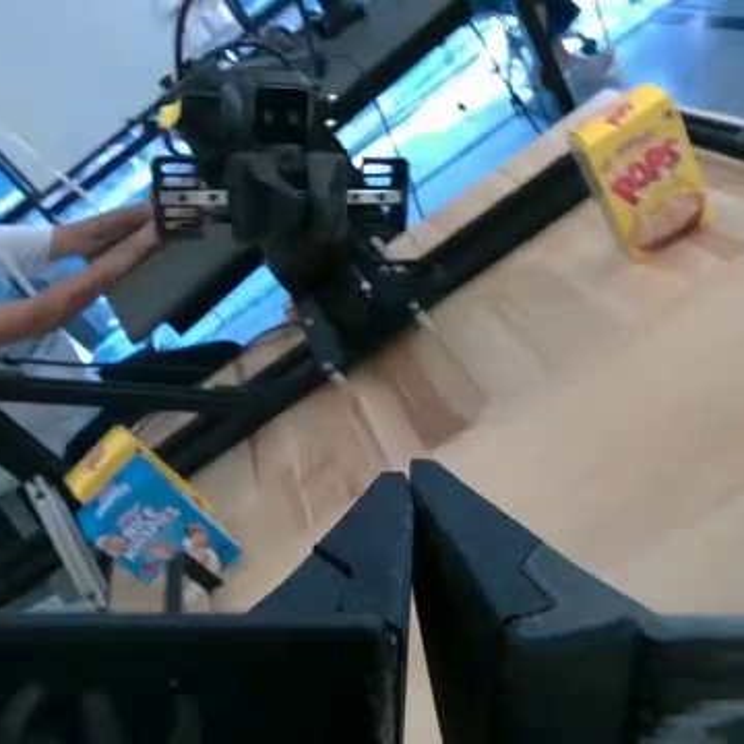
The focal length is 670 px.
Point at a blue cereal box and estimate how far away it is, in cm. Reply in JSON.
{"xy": [145, 519], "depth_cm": 55.4}
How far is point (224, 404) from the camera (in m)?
0.721
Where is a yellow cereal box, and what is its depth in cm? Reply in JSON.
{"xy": [631, 145], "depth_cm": 52.0}
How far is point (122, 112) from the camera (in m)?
2.832
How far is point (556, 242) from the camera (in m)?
0.662
